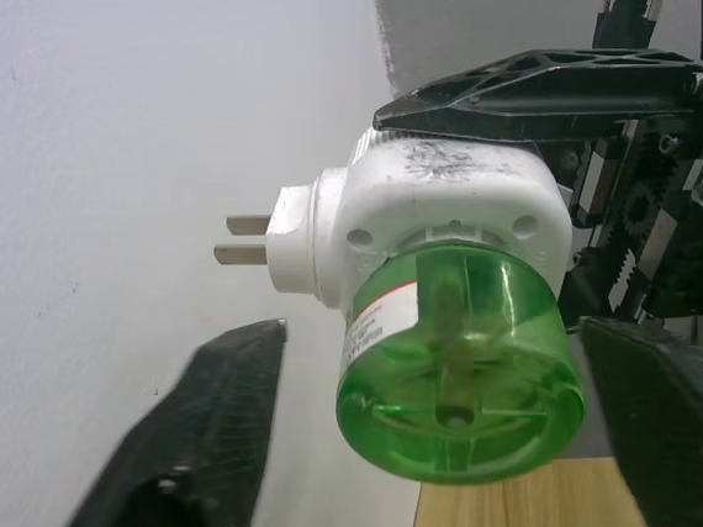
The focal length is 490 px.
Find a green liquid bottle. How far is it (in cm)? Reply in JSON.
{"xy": [459, 391], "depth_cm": 8.5}
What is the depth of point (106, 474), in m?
0.06
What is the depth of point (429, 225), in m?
0.09
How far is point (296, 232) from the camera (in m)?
0.10
